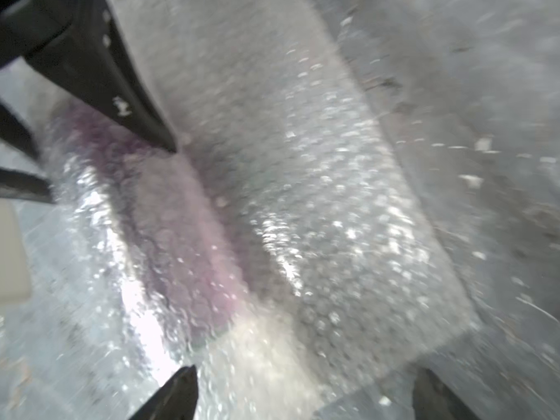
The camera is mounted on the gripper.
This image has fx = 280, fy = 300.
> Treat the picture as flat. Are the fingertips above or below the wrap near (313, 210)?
below
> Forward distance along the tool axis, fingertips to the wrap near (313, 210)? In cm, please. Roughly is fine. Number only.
11
